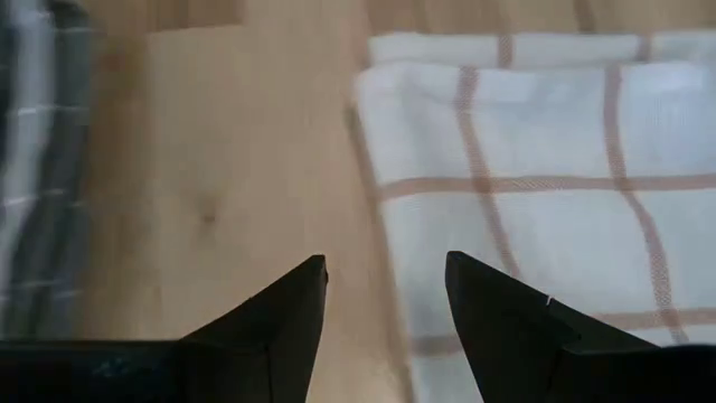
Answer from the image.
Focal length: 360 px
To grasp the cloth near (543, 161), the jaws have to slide right.
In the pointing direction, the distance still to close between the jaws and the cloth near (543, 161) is 6.3 centimetres.
